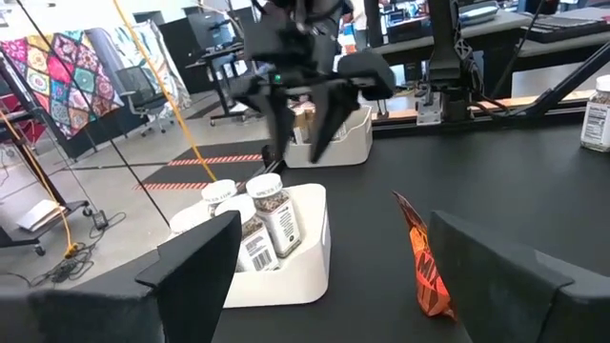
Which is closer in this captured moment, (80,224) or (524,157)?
(524,157)

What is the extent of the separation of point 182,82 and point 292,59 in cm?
544.7

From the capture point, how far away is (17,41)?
3727 mm

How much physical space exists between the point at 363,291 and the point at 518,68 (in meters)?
0.886

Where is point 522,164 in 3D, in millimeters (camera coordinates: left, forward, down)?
(-342, 487, -16)

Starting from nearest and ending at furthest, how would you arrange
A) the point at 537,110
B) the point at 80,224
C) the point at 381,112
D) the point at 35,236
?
the point at 537,110, the point at 381,112, the point at 35,236, the point at 80,224

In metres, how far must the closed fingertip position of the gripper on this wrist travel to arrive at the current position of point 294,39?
0.230

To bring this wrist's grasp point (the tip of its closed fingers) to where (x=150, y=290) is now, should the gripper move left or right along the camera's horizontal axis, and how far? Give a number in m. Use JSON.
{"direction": "left", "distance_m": 0.039}

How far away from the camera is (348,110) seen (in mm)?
321

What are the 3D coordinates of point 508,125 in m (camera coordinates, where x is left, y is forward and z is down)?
(-0.403, 0.614, -0.099)

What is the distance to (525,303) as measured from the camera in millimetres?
65

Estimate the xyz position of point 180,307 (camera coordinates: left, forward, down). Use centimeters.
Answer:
(2.7, 6.6, 2.9)

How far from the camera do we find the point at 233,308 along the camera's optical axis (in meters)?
0.362

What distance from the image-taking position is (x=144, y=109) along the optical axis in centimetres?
497.7

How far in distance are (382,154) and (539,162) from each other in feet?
0.853

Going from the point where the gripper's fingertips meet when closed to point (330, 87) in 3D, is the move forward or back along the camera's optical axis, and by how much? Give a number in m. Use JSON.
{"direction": "forward", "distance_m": 0.185}

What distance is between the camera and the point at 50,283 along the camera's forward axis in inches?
75.97

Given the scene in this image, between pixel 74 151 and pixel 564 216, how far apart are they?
17.227ft

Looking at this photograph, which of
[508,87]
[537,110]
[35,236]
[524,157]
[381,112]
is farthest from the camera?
[35,236]

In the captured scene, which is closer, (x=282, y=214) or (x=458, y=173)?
(x=282, y=214)

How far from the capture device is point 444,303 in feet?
0.910

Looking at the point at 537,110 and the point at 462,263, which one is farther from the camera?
the point at 537,110

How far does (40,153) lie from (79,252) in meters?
2.227

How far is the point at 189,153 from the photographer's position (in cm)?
357.5

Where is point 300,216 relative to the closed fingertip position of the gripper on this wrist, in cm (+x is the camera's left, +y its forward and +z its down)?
(1.9, 30.2, 3.7)

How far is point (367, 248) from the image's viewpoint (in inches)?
15.82

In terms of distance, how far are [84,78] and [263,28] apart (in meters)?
5.303
